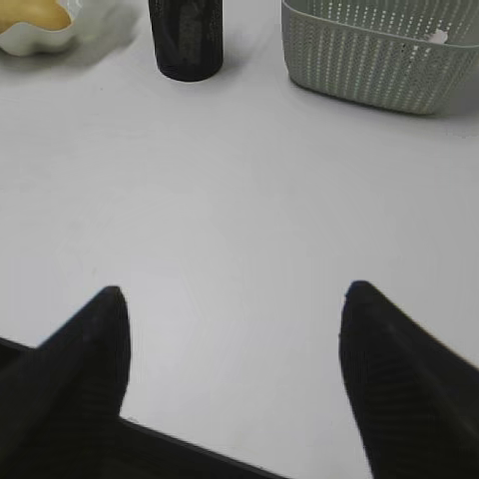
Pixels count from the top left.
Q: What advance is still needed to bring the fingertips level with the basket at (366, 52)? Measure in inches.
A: 14.6 inches
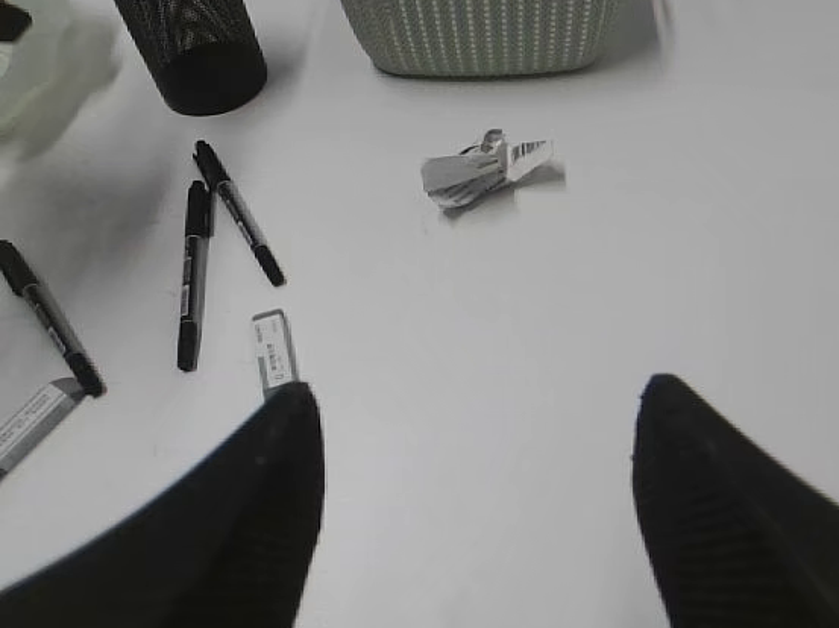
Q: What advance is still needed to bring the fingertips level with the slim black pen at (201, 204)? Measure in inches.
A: 13.1 inches
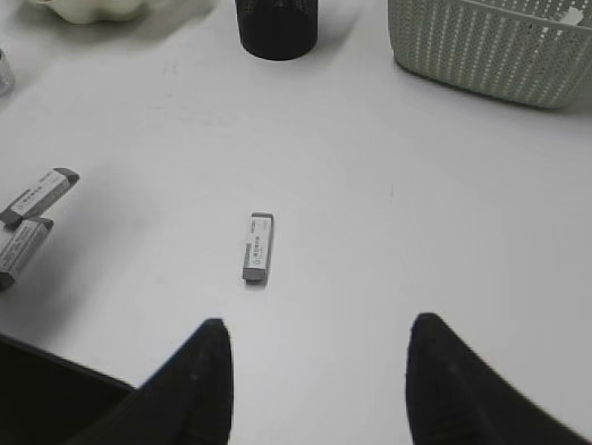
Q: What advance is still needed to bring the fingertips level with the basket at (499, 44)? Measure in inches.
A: 14.2 inches
